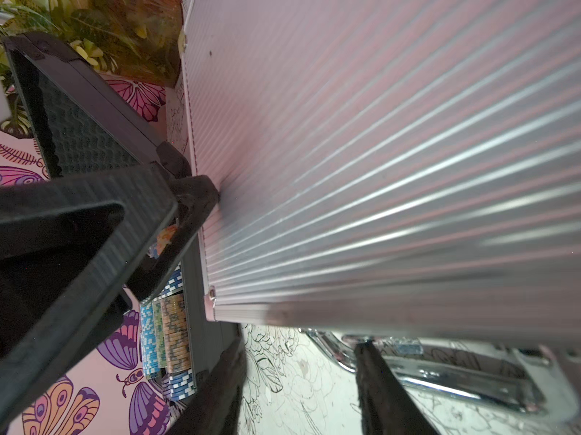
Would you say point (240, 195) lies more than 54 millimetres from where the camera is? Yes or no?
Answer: Yes
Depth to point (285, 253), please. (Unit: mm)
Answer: About 92 millimetres
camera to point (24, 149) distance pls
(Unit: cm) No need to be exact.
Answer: About 49 centimetres
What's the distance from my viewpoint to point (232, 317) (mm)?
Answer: About 126 millimetres
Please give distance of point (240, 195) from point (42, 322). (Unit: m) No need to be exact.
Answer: About 0.08 metres
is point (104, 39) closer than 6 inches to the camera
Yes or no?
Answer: No
